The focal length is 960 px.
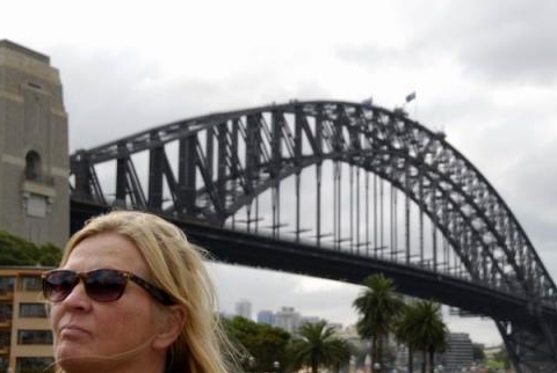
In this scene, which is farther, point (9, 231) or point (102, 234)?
point (9, 231)

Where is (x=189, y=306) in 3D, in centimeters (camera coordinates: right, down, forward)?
(-28, 38, 301)

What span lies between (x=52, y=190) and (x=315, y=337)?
70.9ft

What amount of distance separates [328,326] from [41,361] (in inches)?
1020

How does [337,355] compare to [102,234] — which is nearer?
[102,234]

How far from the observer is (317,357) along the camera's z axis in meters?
70.1

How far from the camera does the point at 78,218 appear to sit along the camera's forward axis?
77586mm

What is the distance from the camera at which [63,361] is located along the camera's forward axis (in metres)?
2.75

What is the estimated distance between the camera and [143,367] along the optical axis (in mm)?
2924

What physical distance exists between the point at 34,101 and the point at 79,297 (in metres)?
69.0

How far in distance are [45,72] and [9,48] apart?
11.9 feet

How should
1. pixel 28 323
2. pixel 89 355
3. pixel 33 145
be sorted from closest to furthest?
pixel 89 355
pixel 28 323
pixel 33 145

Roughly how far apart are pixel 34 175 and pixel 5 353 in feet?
56.0

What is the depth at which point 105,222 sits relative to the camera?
3.04 m

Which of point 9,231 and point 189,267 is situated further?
point 9,231

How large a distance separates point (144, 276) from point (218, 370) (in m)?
0.39

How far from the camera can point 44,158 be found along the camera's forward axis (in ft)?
230

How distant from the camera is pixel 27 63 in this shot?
69.9 metres

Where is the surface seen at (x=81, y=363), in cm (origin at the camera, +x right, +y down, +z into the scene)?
(-56, 51, 277)

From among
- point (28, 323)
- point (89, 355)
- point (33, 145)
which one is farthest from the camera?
point (33, 145)

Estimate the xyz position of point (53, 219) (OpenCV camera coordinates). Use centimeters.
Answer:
(-1597, 236, 6896)

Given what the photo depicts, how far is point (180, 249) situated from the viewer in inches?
120

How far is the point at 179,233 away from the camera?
3.11m
